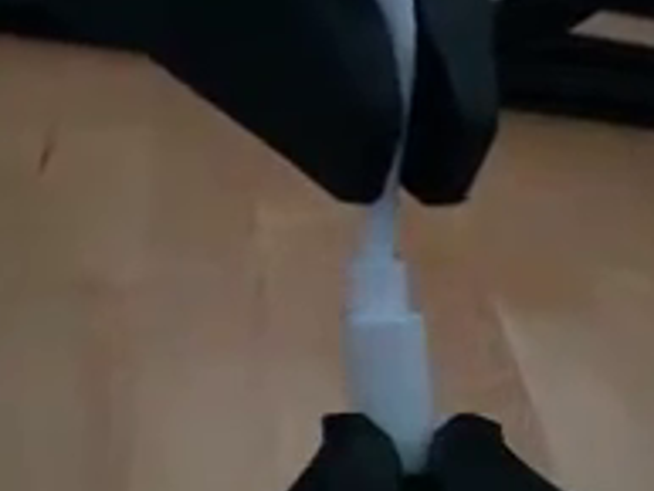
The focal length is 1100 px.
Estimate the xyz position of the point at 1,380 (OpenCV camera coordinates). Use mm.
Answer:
(-96, 40, 319)

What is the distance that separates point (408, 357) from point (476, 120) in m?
0.025

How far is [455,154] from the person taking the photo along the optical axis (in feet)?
0.363

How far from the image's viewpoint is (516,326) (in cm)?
40.5

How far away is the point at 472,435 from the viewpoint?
10.0 centimetres

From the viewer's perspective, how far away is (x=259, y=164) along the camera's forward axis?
465 millimetres

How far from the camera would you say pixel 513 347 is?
0.394 meters

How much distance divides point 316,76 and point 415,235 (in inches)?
13.15

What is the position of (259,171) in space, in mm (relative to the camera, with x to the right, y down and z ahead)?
(-29, -31, 462)

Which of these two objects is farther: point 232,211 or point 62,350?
point 232,211

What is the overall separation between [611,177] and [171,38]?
0.433m

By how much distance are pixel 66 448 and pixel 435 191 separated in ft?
0.710

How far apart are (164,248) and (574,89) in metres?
0.281

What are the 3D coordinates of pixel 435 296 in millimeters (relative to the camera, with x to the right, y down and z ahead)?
(40, 19, 411)

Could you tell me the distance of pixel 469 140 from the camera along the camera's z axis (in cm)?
11.0

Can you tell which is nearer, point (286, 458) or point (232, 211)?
point (286, 458)

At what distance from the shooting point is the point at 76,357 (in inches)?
13.20

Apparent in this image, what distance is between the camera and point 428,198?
11.3 cm

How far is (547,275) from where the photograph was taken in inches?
17.41
